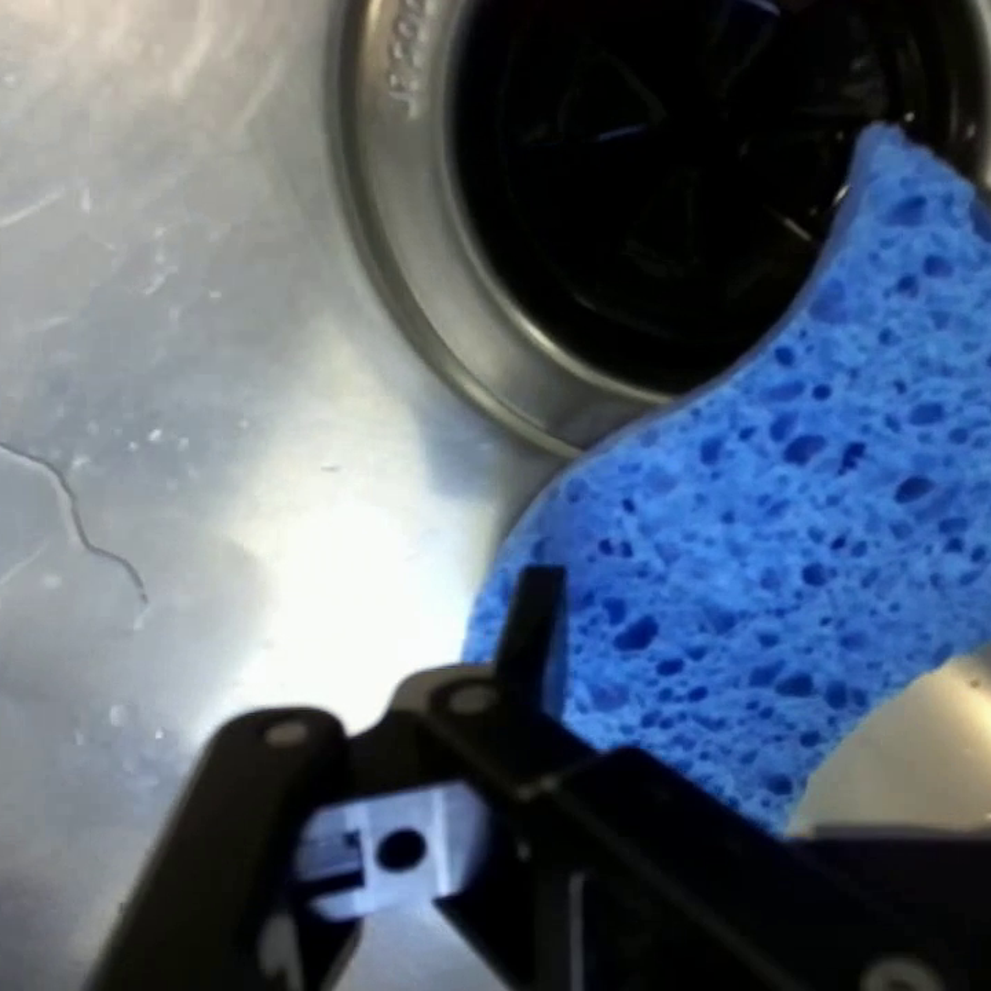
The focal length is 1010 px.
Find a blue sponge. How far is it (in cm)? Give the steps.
Pixel: (844, 518)
Edges: (696, 394), (976, 646)
Apparent size = √((976 − 696)² + (646 − 394)²) = 377 px
Real size ≈ 6.2 cm
Distance from the camera = focal length × real size / apparent size = 1010 × 6.2 / 377 = 16.6 cm
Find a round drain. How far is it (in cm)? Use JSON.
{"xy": [593, 146], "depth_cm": 18.7}
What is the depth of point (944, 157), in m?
0.173
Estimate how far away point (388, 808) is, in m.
0.111
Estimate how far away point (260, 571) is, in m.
0.183
